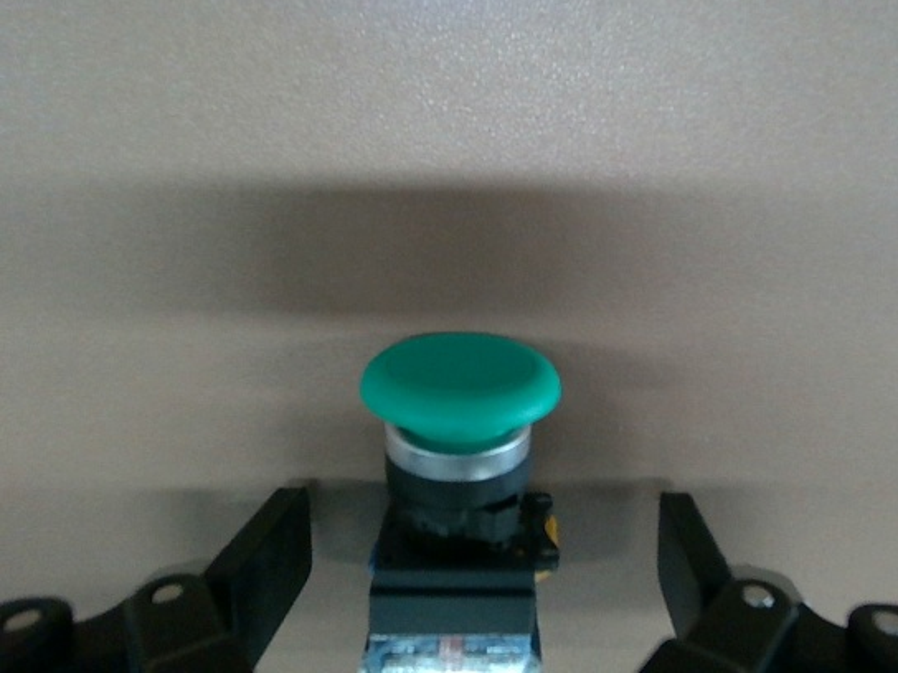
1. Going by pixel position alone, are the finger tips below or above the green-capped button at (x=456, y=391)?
below
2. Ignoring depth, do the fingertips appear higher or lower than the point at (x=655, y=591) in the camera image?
higher
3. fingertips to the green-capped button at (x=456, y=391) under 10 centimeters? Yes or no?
yes
